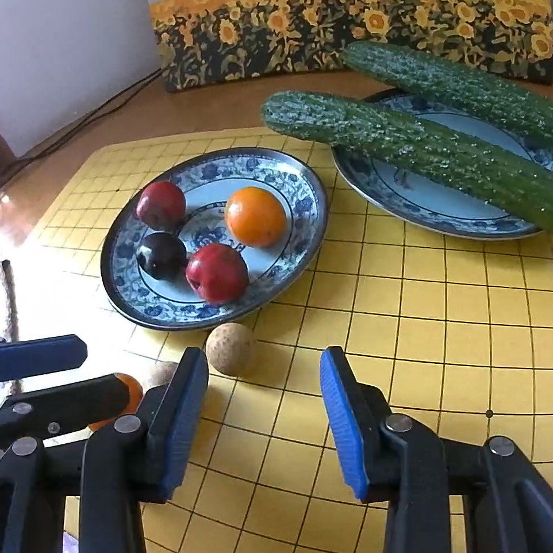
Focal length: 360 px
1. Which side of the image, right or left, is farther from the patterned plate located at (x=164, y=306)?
right
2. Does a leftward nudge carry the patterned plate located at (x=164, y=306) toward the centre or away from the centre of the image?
away from the centre
